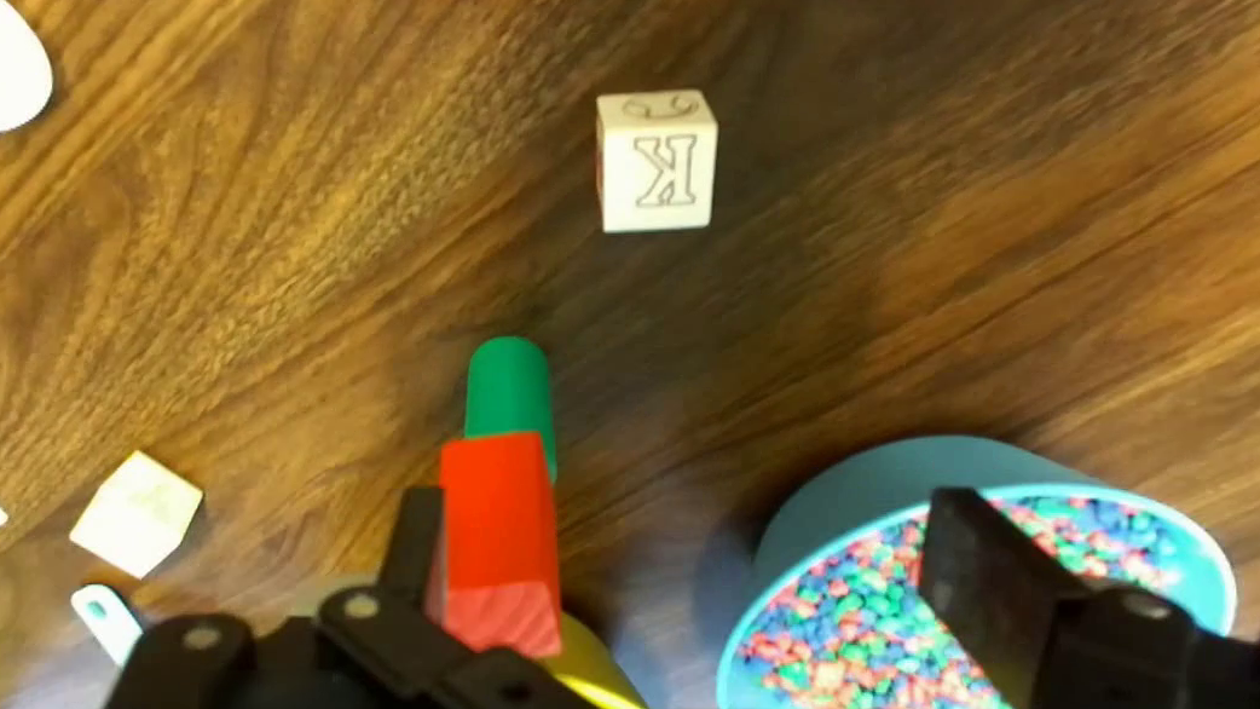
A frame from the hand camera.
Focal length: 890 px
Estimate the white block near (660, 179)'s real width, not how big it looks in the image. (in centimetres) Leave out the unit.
3.2

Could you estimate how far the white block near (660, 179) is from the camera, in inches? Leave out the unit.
9.6

